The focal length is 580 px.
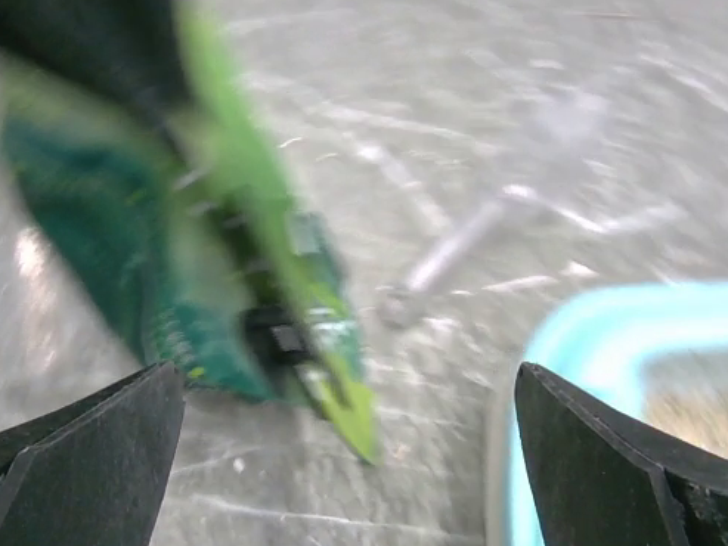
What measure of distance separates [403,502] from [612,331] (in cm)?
17.5

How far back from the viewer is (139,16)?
6.57 inches

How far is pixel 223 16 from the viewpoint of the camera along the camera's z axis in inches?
16.57

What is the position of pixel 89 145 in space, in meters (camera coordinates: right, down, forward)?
(-0.104, -0.048, 0.222)

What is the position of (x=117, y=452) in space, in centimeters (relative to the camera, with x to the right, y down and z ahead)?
(-4.7, 3.5, 11.0)

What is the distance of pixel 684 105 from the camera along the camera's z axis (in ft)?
1.736

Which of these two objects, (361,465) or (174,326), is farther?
(361,465)

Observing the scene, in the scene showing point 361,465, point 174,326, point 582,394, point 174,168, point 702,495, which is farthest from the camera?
point 361,465

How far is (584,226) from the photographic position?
47.0 centimetres

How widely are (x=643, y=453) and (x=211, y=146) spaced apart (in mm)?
168

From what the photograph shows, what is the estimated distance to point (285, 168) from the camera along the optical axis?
0.410 m

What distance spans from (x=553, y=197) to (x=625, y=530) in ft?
1.351

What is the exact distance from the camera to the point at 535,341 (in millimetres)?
333

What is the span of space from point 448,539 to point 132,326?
0.824 ft

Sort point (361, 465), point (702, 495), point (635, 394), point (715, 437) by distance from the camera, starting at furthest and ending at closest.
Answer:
1. point (715, 437)
2. point (361, 465)
3. point (635, 394)
4. point (702, 495)

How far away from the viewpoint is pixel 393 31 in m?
0.458

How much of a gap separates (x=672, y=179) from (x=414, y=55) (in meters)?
0.251

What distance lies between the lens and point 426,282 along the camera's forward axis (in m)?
0.420

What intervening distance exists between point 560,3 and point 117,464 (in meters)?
0.532

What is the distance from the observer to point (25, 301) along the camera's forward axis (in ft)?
1.134

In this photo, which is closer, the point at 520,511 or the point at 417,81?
the point at 520,511

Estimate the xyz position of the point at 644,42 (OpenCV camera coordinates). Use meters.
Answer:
(0.255, -0.209, 0.532)
